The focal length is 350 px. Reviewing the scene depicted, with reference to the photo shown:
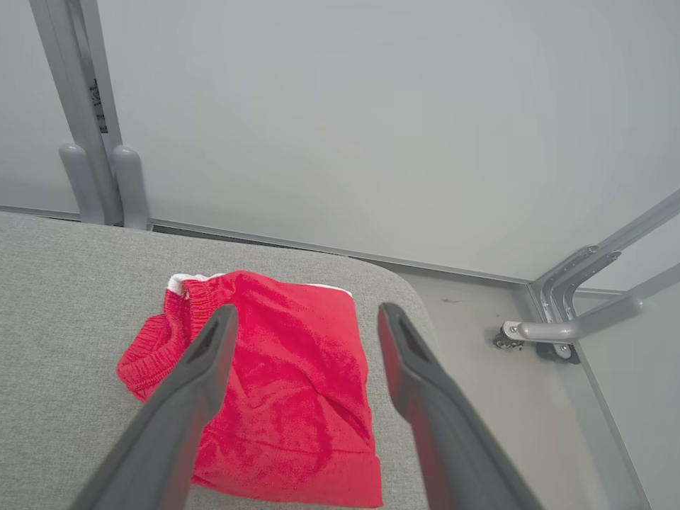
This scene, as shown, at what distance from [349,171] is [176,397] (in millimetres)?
588

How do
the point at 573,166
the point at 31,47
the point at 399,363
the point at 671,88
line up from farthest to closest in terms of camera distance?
the point at 573,166
the point at 671,88
the point at 31,47
the point at 399,363

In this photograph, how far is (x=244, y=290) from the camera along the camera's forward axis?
0.25 metres

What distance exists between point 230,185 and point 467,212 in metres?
0.48

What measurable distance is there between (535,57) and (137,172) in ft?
2.06

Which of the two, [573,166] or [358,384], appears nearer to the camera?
[358,384]

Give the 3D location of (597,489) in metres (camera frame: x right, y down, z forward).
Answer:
(0.531, 0.484, 0.752)

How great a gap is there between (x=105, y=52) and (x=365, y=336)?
465mm

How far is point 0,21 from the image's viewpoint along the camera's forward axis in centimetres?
34.4

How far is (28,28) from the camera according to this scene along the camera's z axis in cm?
36.0

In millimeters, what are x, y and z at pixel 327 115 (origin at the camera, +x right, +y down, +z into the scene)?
(-19, -207, 524)

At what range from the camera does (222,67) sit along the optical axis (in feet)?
1.46

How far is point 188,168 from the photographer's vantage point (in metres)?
0.58

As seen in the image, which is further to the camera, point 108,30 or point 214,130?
point 214,130

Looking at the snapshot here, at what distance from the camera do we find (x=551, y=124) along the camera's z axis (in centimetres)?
58.1

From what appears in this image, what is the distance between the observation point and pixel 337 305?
27.4cm

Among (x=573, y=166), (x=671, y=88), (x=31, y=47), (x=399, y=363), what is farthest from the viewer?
(x=573, y=166)

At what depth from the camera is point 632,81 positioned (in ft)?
1.73

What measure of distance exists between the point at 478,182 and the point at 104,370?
0.65 meters

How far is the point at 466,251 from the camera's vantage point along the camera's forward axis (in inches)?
34.47

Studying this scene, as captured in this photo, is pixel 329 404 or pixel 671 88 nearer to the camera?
pixel 329 404

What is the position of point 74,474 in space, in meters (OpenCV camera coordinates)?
(-0.157, 0.131, 0.187)

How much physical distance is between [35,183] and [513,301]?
1.08m
